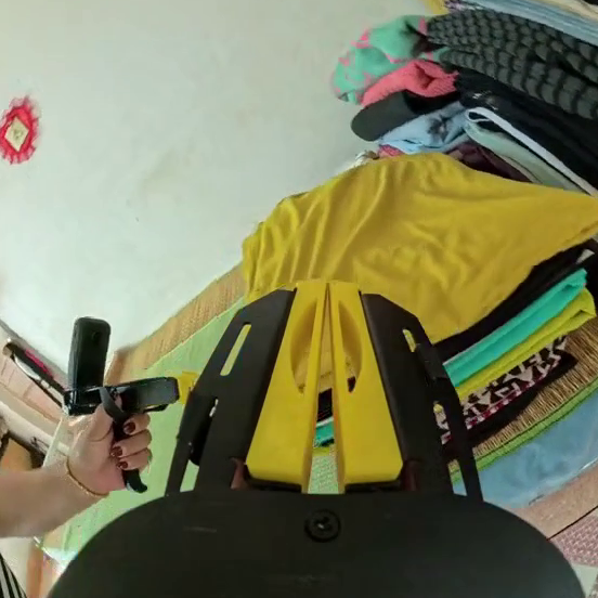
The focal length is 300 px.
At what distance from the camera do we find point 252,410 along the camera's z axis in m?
0.07

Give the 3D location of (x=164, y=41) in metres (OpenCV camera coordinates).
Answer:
(-0.464, -0.832, 0.731)

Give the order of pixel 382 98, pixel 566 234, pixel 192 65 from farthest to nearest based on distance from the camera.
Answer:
pixel 192 65
pixel 382 98
pixel 566 234

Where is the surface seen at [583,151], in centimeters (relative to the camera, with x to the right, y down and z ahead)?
(29.5, -15.6, 20.4)

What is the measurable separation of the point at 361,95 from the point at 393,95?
7.35 inches

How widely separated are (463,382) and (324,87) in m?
1.02

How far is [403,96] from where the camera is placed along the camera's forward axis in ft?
1.66

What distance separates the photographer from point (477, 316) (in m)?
0.19

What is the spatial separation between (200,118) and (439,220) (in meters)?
0.96

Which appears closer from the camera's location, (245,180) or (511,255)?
(511,255)

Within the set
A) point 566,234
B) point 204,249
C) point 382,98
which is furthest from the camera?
point 204,249

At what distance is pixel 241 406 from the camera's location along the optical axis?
0.07 metres

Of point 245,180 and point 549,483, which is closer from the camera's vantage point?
point 549,483

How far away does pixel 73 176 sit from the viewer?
3.068 feet

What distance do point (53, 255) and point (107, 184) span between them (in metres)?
0.45

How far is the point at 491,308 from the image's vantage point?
0.19 meters

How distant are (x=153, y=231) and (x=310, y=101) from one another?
755mm

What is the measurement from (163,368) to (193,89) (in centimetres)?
94.6

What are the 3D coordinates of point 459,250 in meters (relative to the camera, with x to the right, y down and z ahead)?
(0.127, -0.038, 0.218)

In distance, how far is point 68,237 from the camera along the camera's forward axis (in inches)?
41.97

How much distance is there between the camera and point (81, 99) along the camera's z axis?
30.96 inches

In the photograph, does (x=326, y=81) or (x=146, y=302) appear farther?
(x=146, y=302)

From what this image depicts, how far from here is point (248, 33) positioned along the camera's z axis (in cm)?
75.3
